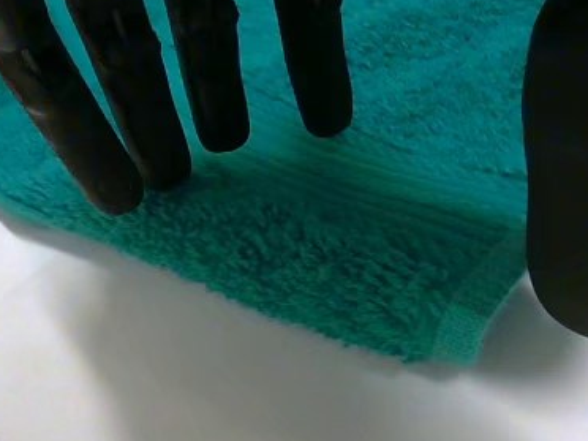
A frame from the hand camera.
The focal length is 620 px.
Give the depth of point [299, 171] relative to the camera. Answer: 7.0 inches
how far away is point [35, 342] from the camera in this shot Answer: 6.8 inches
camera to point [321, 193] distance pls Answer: 6.7 inches
